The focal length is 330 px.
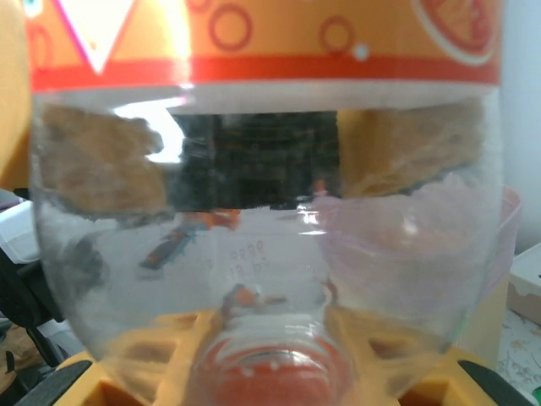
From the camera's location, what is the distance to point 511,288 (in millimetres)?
612

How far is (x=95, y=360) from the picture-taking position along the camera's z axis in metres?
0.06

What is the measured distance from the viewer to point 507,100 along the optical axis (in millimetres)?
734

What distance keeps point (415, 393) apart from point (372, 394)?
0.036 ft

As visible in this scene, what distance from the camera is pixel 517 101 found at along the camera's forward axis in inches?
28.16

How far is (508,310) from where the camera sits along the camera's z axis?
24.99 inches

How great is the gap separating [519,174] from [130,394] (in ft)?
3.05

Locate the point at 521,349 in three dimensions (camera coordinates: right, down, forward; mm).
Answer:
(422, 248, 556)

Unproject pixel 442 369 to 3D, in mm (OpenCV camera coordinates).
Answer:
(31, 30, 60)

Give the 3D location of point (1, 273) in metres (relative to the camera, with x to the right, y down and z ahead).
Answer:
(-0.265, 0.070, 0.323)

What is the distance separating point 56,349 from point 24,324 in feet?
0.16

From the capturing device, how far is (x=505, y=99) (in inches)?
28.97

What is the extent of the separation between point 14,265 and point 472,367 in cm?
40.1

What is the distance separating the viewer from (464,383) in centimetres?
5.6

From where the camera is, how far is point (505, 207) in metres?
0.44

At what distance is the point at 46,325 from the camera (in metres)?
0.36
